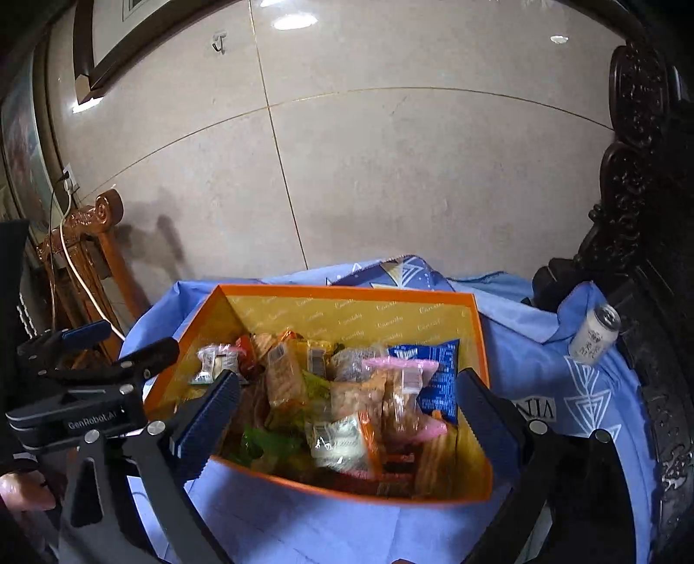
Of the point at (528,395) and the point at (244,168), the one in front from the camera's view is the point at (528,395).
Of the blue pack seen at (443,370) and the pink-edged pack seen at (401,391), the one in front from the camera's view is the pink-edged pack.
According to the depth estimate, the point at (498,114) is 245mm from the camera.
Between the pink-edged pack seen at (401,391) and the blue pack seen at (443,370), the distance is 81mm.
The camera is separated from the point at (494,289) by 397mm.
